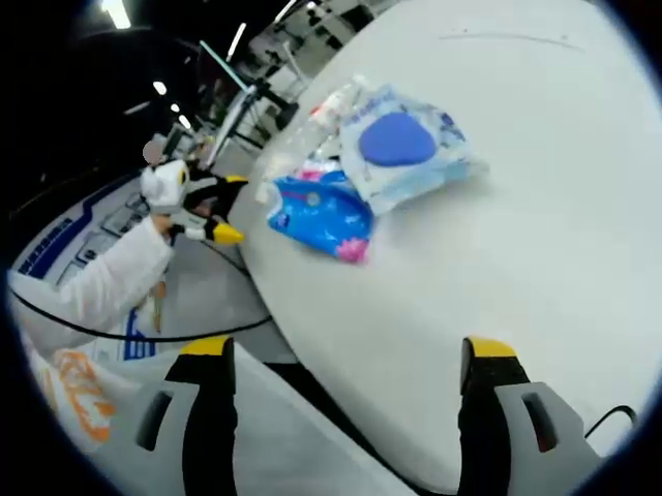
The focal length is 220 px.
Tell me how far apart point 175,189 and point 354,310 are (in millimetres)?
302

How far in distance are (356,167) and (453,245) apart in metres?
0.118

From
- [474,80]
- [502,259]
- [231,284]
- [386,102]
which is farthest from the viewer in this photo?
[231,284]

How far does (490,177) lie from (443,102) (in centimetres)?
12.6

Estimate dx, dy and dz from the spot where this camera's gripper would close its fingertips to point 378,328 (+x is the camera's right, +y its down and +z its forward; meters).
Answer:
(0.020, 0.020, 0.051)

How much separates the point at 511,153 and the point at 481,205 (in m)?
0.061

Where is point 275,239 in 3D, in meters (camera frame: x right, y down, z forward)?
(-0.109, -0.005, 0.349)

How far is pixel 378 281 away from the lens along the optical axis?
0.641 feet

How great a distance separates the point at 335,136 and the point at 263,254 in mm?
232

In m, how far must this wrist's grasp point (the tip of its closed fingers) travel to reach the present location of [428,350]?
0.063

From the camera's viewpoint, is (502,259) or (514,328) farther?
(502,259)

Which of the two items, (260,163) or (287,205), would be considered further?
(260,163)

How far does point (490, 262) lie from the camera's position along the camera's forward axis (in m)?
0.133

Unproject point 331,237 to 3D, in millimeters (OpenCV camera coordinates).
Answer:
(-11, -5, 222)

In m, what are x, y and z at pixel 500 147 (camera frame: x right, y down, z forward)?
(0.143, -0.086, 0.146)

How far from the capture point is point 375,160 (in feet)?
0.671

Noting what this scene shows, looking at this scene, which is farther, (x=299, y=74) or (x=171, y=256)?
(x=299, y=74)

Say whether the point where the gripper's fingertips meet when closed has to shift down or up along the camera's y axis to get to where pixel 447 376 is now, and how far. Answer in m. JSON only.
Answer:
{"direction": "down", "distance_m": 0.043}

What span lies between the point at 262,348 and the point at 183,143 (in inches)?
172.43

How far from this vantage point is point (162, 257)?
0.942 ft

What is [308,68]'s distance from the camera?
10.231 feet

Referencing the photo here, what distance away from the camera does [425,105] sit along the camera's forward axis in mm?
208

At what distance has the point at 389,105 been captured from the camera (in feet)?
0.815

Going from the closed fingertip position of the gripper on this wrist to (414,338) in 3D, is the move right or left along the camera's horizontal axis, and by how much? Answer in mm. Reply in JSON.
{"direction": "right", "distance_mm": 46}

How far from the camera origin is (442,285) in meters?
0.154

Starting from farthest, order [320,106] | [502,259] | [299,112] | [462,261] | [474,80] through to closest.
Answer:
[299,112] > [320,106] > [474,80] > [462,261] > [502,259]

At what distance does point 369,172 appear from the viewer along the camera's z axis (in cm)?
20.1
